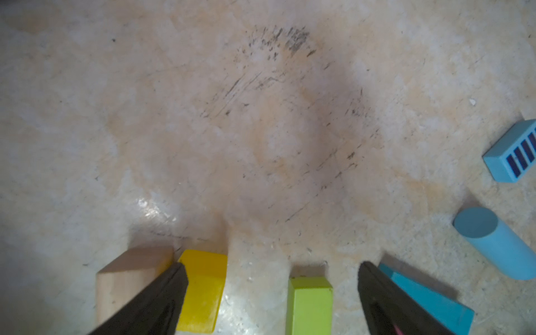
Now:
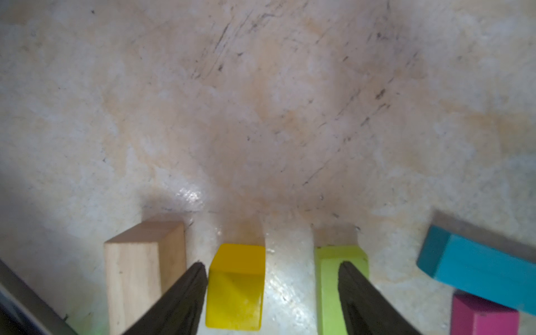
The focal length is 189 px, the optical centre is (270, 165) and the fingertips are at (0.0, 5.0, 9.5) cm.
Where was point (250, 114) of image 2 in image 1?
[248, 155]
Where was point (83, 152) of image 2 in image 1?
[73, 167]
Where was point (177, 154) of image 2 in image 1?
[175, 182]
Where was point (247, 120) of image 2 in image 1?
[245, 160]
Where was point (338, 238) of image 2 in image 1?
[309, 270]
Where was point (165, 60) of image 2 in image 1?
[178, 96]
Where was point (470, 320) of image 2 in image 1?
out of view
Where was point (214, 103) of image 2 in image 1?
[217, 141]
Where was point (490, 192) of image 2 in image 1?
[420, 239]
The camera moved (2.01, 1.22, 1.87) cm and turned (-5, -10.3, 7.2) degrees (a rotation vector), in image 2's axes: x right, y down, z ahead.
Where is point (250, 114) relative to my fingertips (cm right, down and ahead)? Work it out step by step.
Same point in image 1: (248, 155)
Lens distortion: small
With the camera's turn undone = (248, 155) rotated by (5, 10.3, -7.2) degrees = (280, 139)
Shift in x = 280 − 250 = 30 px
Pixels from centre = 280 − 270 = 10 px
Depth = (focal length × move right − pixels from centre × move ahead) / shift = (189 × 2.01 − 10 × 1.87) / 30 = (379.89 − 18.7) / 30 = 361.19 / 30 = 12.0 cm
Right of the camera ≈ -1.3 cm
Down from the camera ≈ -3.0 cm
From the fingertips = (right, down, depth) − fingertips = (-1.3, -3.0, 12.0) − (0.0, 5.0, 9.5) = (-1.3, -8.0, 2.5) cm
Between the fingers? no
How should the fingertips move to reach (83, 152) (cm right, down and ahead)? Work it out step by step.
Same point in image 1: (73, 167)
Lens distortion: small
With the camera's turn undone = (73, 167) rotated by (5, 10.3, -7.2) degrees = (134, 171)
Shift in x = 134 − 83 = 51 px
Pixels from centre = 134 − 270 = -136 px
Depth = (focal length × move right − pixels from centre × move ahead) / shift = (189 × 2.01 − (-136) × 1.87) / 51 = (379.89 − (-254.32)) / 51 = 634.21 / 51 = 12.4 cm
Right of the camera = (x − centre x) × depth / focal length = (83 − 270) × 12.4 / 189 = -12.3 cm
Down from the camera = (y − centre y) × depth / focal length = (152 − 165) × 12.4 / 189 = -0.9 cm
From the fingertips = (right, down, depth) − fingertips = (-12.3, -0.9, 12.4) − (0.0, 5.0, 9.5) = (-12.3, -5.9, 2.9) cm
Between the fingers? no
